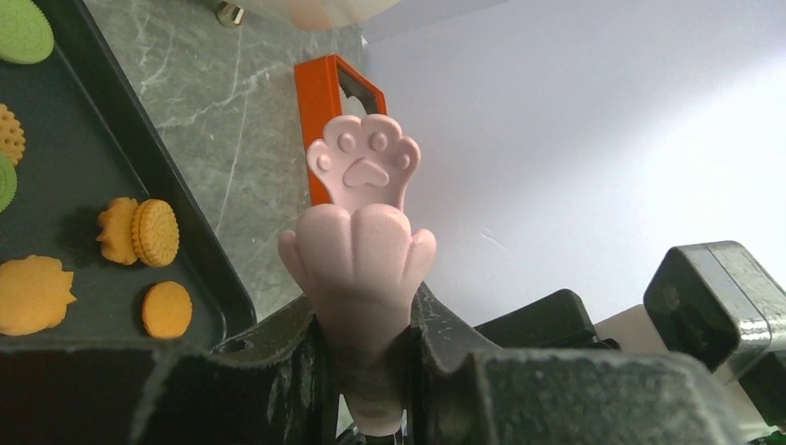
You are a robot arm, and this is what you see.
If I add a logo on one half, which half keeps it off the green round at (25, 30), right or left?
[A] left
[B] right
[B]

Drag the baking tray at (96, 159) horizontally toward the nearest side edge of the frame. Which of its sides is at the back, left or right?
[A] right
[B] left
[A]

